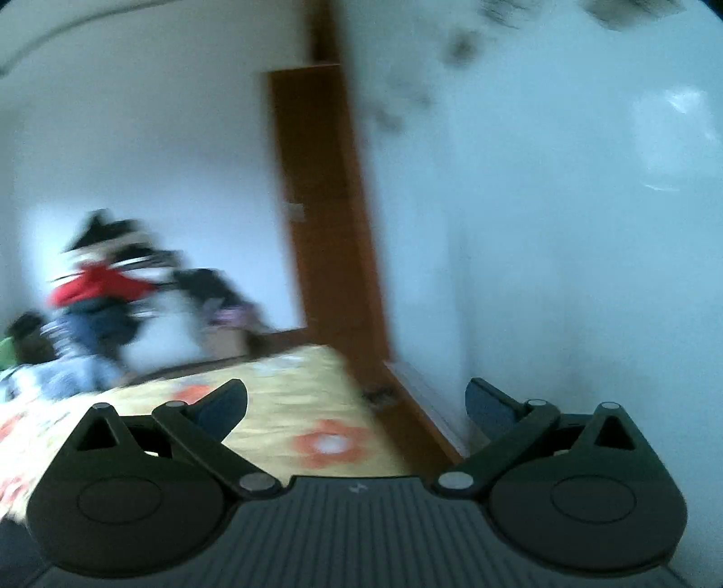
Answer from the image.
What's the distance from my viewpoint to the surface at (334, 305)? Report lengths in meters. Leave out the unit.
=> 2.55
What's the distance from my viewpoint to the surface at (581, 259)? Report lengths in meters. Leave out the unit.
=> 0.39
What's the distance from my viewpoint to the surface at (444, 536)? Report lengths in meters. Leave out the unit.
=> 0.04
